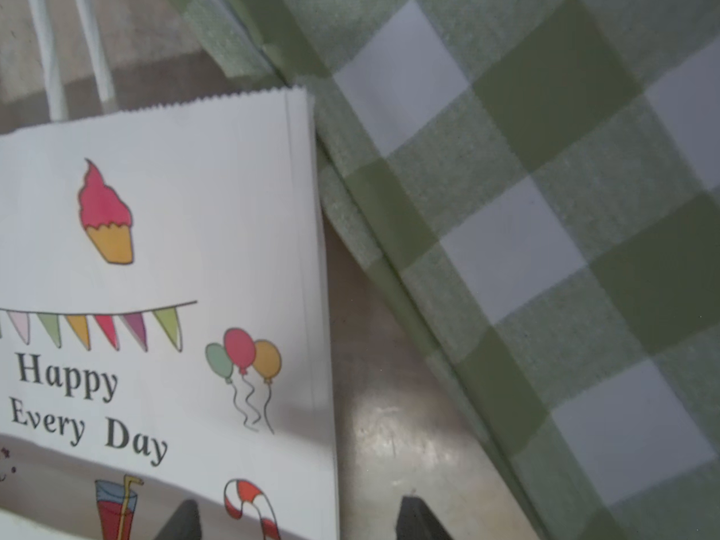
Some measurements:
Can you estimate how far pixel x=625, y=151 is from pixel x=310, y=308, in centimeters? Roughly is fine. 8 cm
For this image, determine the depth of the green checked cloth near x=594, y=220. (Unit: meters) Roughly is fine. 0.09 m
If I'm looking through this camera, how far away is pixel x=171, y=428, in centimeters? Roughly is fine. 12 cm
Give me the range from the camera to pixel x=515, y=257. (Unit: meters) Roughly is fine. 0.10 m
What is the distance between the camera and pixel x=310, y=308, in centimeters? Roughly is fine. 10 cm
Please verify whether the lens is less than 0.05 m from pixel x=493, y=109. No
